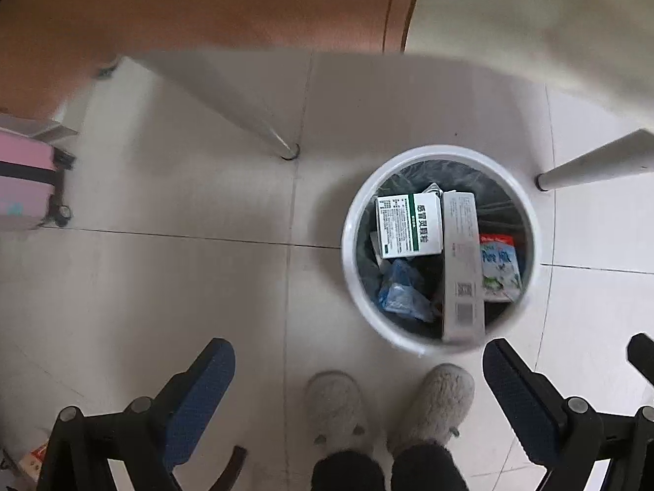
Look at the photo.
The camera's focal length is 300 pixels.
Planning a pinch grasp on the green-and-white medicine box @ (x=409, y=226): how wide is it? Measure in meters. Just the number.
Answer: 0.082
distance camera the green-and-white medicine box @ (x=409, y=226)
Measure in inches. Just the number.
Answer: 14.5
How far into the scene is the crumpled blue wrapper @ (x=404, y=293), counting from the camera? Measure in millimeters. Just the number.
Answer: 385
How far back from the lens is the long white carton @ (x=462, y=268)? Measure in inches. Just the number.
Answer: 14.1
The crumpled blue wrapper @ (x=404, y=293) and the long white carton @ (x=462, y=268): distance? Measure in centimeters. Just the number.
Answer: 8.0
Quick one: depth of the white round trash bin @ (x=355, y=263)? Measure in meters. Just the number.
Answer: 0.343
